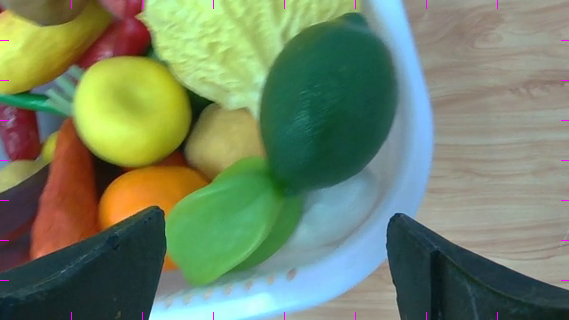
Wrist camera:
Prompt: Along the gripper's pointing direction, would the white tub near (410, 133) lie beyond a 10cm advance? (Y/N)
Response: N.

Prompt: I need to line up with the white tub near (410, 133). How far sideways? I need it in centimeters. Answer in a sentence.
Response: I'd say 6.4cm right.

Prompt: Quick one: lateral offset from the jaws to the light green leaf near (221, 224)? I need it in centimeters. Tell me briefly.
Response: 3.0cm left, roughly.

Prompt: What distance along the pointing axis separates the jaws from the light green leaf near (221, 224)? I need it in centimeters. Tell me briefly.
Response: 3.0cm along the approach axis.

